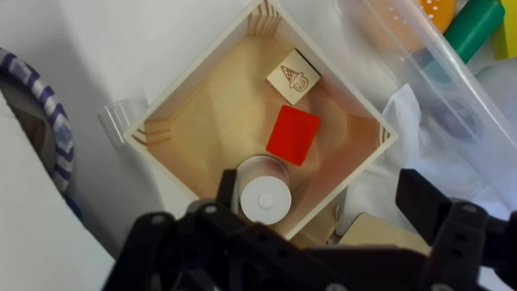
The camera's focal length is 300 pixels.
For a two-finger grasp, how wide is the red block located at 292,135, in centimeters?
3.2 cm
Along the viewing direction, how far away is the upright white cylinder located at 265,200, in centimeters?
21.9 cm
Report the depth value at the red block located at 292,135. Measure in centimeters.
23.2 cm
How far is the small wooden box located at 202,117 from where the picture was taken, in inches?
10.1 in
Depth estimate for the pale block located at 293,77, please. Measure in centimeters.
22.5 cm
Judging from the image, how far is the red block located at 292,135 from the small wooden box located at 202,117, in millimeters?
81 mm
